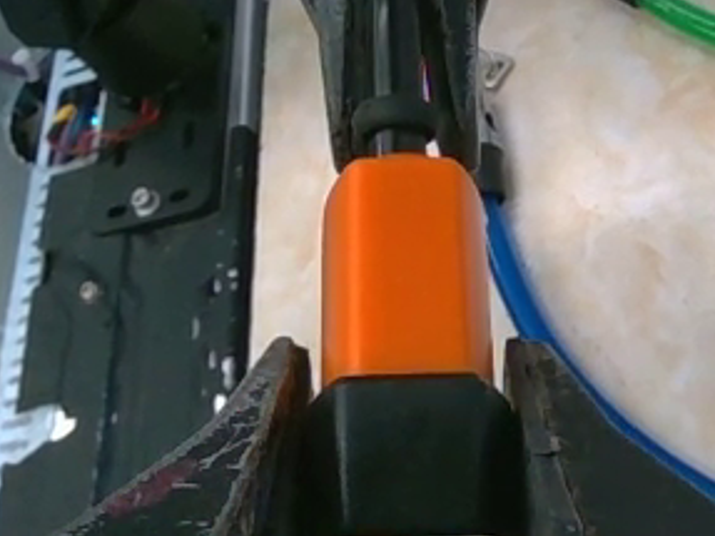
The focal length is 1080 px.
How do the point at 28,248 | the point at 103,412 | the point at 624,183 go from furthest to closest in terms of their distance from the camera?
the point at 28,248
the point at 103,412
the point at 624,183

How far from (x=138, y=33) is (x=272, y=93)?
2.77 inches

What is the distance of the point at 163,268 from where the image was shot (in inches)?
20.47

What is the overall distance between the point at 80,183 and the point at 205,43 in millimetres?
96

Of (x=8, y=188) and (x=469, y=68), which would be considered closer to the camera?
(x=469, y=68)

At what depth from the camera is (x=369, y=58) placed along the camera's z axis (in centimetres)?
13.5

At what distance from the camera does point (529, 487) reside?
3.96 inches

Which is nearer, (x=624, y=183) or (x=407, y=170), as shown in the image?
(x=407, y=170)

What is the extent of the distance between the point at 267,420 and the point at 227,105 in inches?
17.72

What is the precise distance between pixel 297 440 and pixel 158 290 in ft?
1.337

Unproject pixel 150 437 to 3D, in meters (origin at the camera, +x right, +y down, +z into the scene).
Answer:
(-0.089, 0.073, 0.482)

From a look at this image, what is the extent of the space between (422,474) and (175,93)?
476mm

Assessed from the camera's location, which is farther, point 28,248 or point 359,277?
point 28,248

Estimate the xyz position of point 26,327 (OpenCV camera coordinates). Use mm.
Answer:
(-159, 28, 539)

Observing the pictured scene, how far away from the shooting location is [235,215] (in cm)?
51.7

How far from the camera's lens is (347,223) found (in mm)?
117

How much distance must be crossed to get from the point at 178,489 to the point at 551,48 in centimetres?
41.6

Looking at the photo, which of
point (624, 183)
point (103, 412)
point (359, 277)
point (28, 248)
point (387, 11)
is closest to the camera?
point (359, 277)

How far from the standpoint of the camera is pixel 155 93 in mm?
555

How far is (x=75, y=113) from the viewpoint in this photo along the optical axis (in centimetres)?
58.8

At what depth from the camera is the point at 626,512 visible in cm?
8.6

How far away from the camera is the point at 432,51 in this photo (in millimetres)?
138

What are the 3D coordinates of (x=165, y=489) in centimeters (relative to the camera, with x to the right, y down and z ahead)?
(-1.6, 1.9, 9.5)
